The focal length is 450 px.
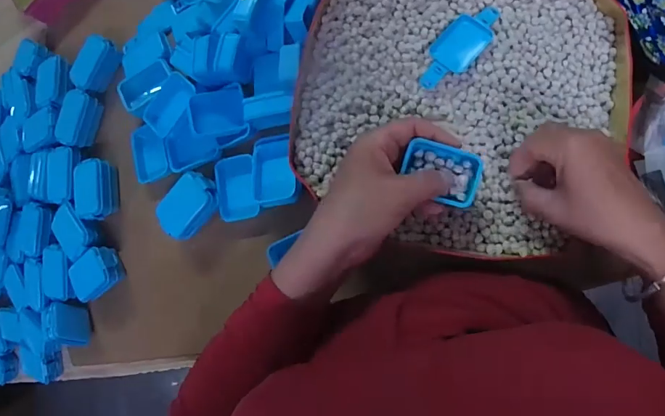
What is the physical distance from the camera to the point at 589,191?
0.259 meters

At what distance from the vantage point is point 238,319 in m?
0.319

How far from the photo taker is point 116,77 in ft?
1.578

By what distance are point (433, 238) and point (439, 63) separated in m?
0.161

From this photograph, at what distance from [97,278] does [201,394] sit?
0.197m

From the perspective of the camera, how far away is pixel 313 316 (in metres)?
0.319

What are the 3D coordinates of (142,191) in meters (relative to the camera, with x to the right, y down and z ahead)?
(-0.217, -0.019, 0.472)

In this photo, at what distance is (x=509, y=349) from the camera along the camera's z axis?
9.76 inches

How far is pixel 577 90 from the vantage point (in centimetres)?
35.7

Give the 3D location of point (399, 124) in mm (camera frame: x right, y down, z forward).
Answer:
(47, -61, 321)

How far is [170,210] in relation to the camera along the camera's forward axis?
411 millimetres

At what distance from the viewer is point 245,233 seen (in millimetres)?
444

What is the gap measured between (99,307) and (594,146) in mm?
539

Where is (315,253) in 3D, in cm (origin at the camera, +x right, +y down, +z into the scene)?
(-1.2, 3.0, 30.1)

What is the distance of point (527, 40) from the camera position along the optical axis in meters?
0.370
